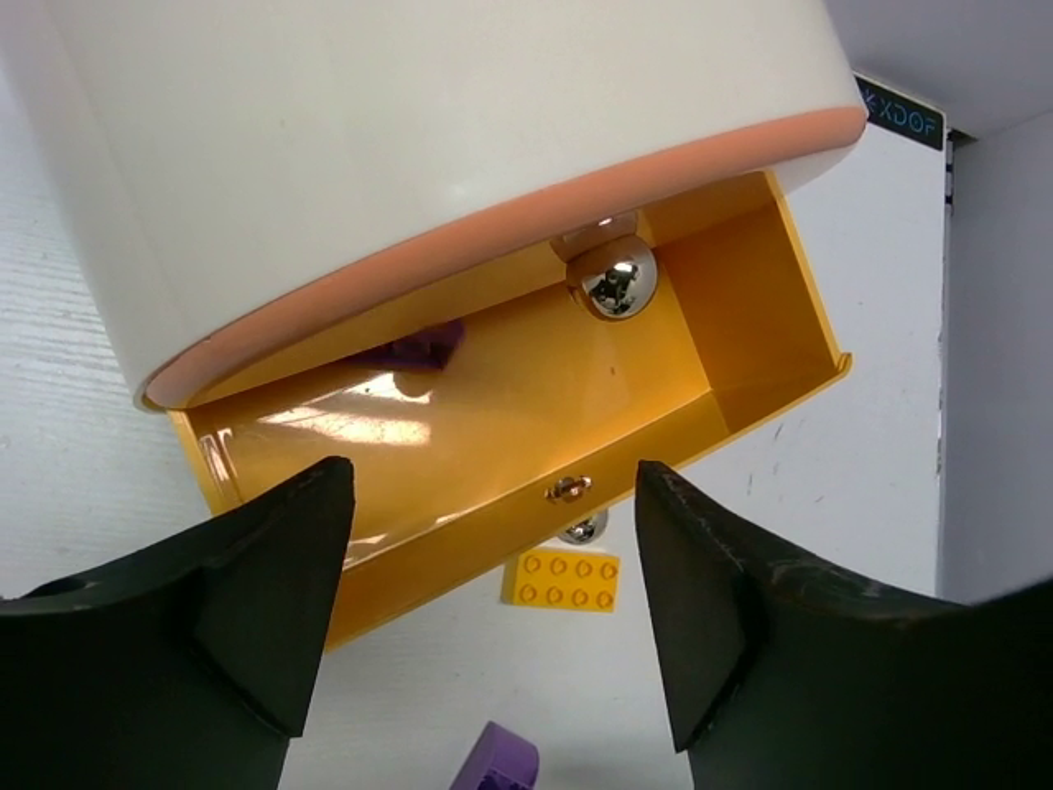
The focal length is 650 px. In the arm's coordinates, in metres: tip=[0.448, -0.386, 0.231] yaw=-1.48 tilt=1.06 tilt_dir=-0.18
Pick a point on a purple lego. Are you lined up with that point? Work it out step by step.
Purple lego: pixel (502, 761)
Spot straight below the gripper: (378, 474)
Error right in the picture ≈ 0.087 m
Error up in the picture ≈ -0.150 m
Picture right, in the arm's axes = (cos(yaw), sin(yaw)) = (cos(-1.48), sin(-1.48)) = (0.091, -0.996)
Picture up, in the arm's axes = (-sin(yaw), cos(yaw)) = (0.996, 0.091)
Move = error right × picture right + error up × picture up = 0.087 × (0.091, -0.996) + (-0.150) × (0.996, 0.091) = (-0.141, -0.100) m
Target = tip + move = (0.448, -0.386) + (-0.141, -0.100) = (0.307, -0.486) m
Length of the move = √((-0.141)² + (-0.100)²) = 0.173 m
Lined up (within 0.02 m)? 0.173 ≥ 0.02, so no
